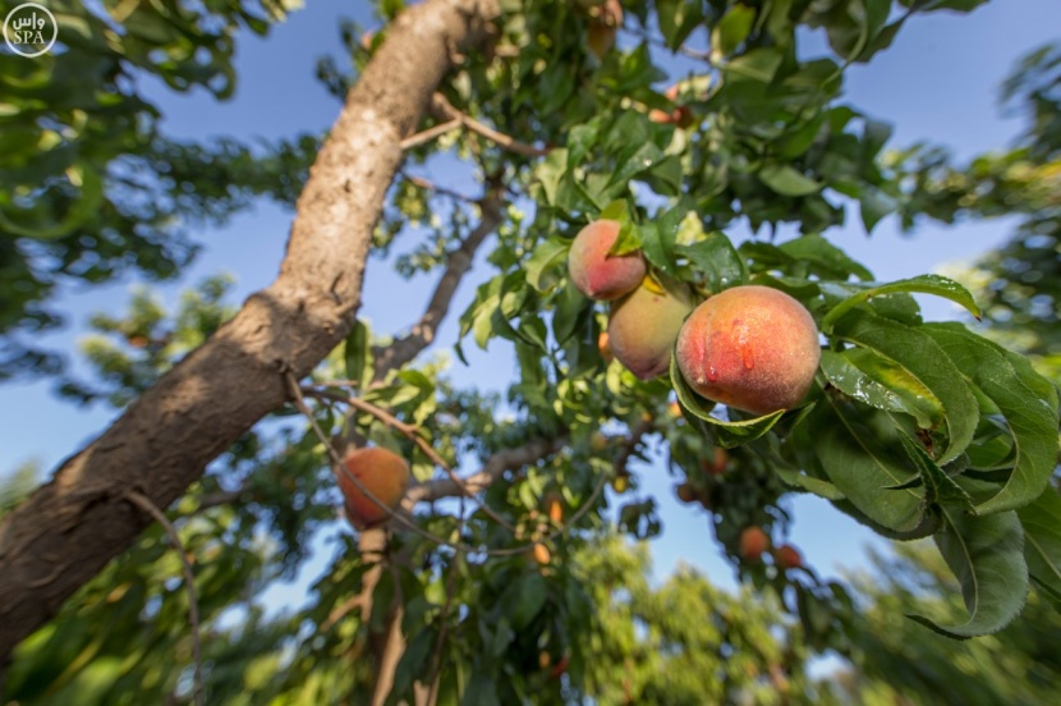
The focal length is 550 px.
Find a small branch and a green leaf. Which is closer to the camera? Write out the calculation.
Small branch: at (440, 293), depth ≈ 83.5 cm
Green leaf: at (908, 285), depth ≈ 25.2 cm
Depths: 25.2 < 83.5
Closer to the camera: green leaf
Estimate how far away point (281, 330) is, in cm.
38.2
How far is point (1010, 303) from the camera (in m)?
0.84
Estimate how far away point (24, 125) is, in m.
0.61
